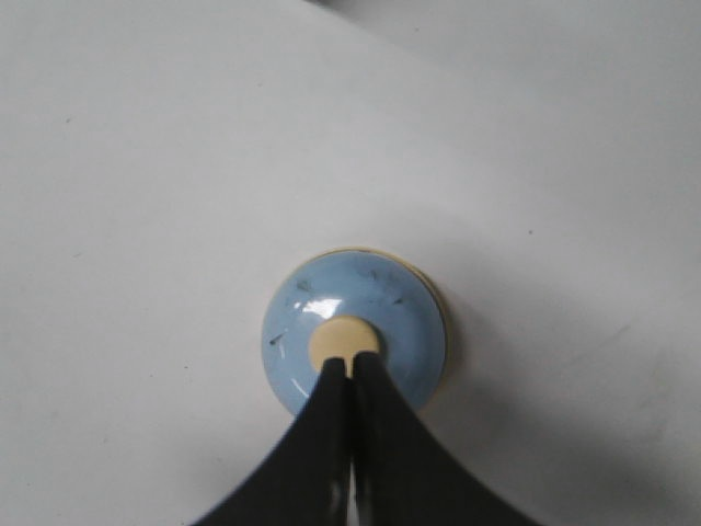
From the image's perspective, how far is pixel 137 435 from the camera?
0.20 metres

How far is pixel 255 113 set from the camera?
204 mm

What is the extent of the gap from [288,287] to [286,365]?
0.077ft

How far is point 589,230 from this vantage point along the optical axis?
19.1cm

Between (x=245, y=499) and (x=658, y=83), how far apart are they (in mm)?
198

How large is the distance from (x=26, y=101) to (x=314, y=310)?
0.15 m

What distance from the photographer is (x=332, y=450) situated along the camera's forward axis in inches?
3.07

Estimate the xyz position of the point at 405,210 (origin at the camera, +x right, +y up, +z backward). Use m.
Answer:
(0.021, 0.014, -0.197)

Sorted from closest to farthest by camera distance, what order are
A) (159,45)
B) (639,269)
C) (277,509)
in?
1. (277,509)
2. (639,269)
3. (159,45)

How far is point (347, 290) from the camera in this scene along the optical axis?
6.23 inches

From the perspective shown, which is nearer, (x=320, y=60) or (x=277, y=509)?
(x=277, y=509)

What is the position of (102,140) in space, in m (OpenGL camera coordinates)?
(-0.094, 0.042, -0.208)

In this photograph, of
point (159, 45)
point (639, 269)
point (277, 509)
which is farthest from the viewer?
point (159, 45)

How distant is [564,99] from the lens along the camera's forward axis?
195 millimetres

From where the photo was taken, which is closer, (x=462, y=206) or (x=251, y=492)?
(x=251, y=492)

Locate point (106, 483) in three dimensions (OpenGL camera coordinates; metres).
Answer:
(-0.087, -0.084, -0.196)

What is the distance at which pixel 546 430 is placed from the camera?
187 millimetres

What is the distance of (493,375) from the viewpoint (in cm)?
18.9

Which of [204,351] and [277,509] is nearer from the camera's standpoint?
[277,509]

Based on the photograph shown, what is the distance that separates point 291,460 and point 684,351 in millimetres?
164

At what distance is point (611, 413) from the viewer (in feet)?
0.61

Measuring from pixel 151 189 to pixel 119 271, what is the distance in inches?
1.30

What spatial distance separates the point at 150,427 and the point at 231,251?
2.75 inches
